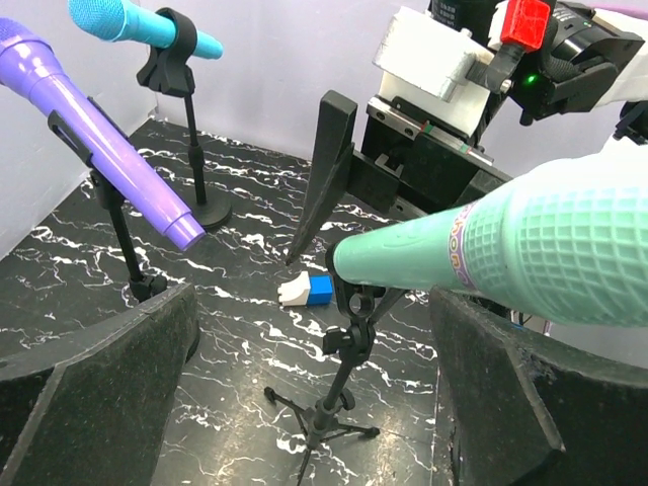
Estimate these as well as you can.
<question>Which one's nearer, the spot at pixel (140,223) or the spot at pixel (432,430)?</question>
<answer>spot at pixel (432,430)</answer>
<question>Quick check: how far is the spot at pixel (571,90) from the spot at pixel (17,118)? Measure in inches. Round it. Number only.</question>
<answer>28</answer>
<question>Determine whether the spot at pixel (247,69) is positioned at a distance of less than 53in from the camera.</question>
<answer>Yes</answer>
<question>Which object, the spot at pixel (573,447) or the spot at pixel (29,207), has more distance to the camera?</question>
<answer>spot at pixel (29,207)</answer>
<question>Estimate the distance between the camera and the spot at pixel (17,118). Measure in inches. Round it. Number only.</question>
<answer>23</answer>
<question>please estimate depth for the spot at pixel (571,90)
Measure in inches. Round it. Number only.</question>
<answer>11</answer>
